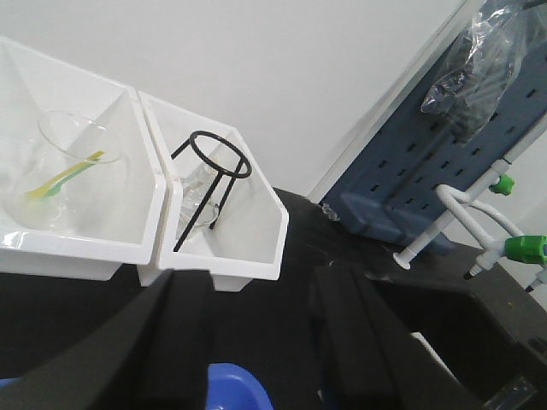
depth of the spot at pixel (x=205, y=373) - 9.0 centimetres
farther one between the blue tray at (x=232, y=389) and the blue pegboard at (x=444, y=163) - the blue pegboard
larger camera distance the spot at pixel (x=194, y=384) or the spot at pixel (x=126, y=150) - the spot at pixel (x=126, y=150)
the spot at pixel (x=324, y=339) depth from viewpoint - 9.1 centimetres
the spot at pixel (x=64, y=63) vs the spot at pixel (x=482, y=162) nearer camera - the spot at pixel (x=64, y=63)
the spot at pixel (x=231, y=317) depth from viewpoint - 47.2 centimetres
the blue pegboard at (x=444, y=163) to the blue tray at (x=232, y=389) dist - 73.8 centimetres
